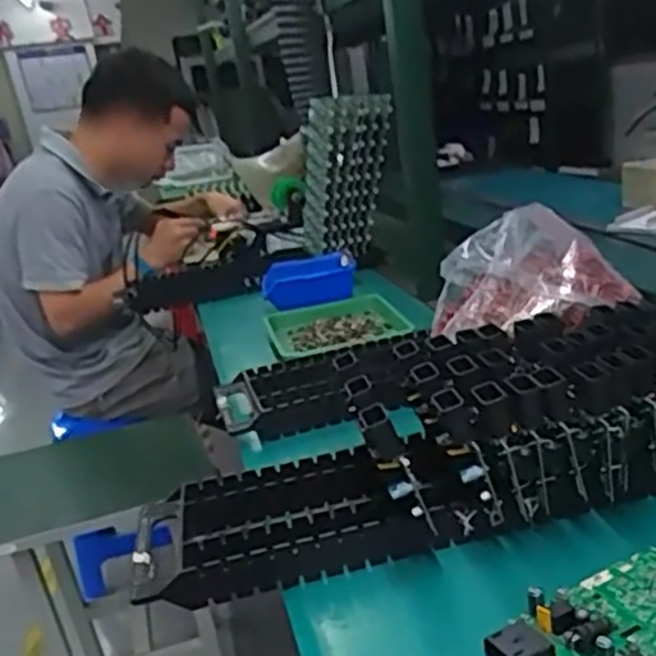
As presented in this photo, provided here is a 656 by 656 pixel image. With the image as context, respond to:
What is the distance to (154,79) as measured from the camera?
71.91 inches

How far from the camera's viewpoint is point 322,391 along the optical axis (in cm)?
82.6

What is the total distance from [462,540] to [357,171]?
3.172 feet

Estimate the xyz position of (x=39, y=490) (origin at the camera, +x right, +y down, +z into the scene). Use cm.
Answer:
(-47.7, 28.1, 143.4)

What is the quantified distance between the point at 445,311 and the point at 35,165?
3.803 ft

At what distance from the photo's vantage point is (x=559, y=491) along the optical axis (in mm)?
578

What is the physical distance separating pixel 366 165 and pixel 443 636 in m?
1.074

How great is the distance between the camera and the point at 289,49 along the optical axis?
1.706m

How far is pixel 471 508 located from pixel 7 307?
1.511 metres

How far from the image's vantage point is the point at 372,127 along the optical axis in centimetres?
142.1

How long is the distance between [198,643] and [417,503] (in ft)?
3.751

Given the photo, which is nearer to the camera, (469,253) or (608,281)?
(608,281)

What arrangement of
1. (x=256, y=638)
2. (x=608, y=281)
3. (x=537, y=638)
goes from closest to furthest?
1. (x=537, y=638)
2. (x=608, y=281)
3. (x=256, y=638)

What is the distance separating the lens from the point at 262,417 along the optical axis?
826mm

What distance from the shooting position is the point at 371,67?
1.616 meters

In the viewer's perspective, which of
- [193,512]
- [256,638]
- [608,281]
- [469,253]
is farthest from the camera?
[256,638]

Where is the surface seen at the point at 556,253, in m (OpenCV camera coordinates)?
(0.250, -0.078, 0.887)

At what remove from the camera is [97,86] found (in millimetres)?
1868

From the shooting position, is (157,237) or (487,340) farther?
(157,237)

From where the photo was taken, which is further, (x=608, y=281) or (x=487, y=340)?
(x=608, y=281)

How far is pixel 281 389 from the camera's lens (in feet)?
2.786

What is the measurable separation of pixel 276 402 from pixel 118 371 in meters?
1.090

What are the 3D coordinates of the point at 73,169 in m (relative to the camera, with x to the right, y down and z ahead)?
(-0.490, -0.297, 1.804)
